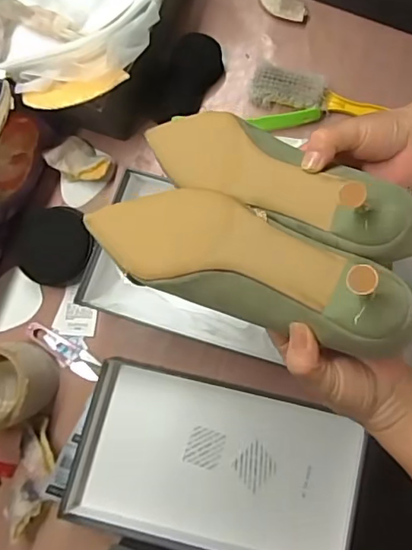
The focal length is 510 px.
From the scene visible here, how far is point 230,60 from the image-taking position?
66.8cm

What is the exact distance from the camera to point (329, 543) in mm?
596

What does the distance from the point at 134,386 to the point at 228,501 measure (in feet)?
0.537

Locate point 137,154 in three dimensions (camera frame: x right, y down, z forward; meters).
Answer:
(-0.086, -0.164, 0.676)

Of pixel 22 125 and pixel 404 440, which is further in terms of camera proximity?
pixel 22 125

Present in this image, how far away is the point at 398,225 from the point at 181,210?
15.2 cm

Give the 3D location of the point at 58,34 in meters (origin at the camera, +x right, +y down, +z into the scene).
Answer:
(-0.172, -0.288, 0.601)

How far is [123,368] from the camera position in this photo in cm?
62.5

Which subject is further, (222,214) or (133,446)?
(133,446)

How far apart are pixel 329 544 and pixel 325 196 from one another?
41.6 cm

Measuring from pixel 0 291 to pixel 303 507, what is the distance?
1.403 ft

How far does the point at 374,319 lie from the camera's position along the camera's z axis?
32.0 cm

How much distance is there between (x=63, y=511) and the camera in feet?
2.106

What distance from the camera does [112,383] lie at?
0.633 meters

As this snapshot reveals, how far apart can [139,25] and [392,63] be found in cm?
33.6

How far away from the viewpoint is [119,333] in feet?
2.170

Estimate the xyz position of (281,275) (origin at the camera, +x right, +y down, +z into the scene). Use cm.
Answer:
(5.2, -0.3, 34.5)

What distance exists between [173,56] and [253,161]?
0.352 metres

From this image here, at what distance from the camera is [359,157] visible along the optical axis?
0.376m

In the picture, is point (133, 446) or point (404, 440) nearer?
point (404, 440)

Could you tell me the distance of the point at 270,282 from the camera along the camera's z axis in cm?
34.5
